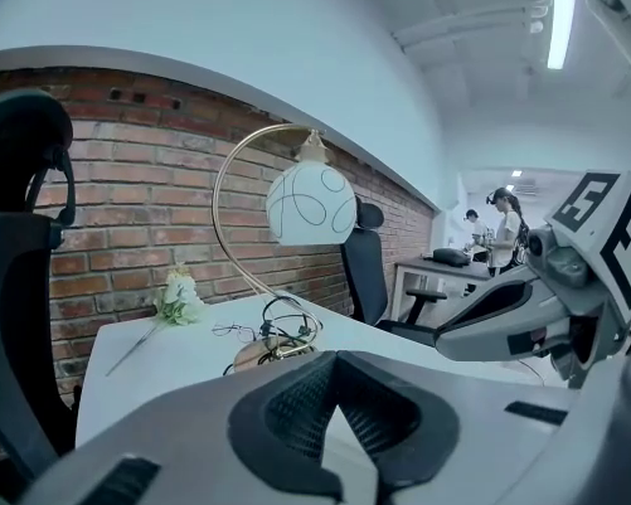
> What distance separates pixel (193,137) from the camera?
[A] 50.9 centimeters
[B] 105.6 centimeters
A
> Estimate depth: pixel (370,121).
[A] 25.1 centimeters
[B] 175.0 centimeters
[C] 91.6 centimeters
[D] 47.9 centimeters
C
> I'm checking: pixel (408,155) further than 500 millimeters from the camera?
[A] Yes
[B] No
A
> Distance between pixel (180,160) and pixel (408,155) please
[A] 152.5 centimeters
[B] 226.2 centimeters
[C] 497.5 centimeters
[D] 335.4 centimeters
A
